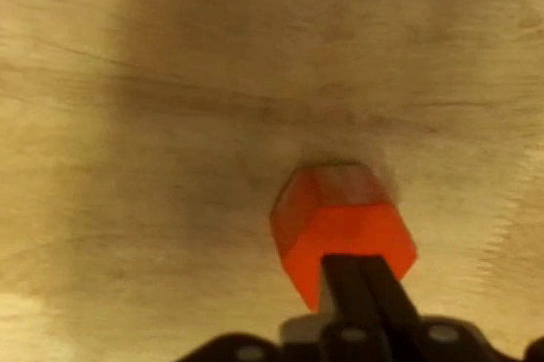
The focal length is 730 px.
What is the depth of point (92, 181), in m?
0.215
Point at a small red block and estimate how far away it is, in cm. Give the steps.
Location: (348, 226)
Edge pixels: (276, 248), (396, 206)
Size in the image = √((396 − 276)² + (248 − 206)²) = 127 px
Real size ≈ 3.5 cm
Distance from the camera = focal length × real size / size in the image = 730 × 3.5 / 127 = 20.1 cm
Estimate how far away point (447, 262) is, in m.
0.242
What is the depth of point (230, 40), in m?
0.199
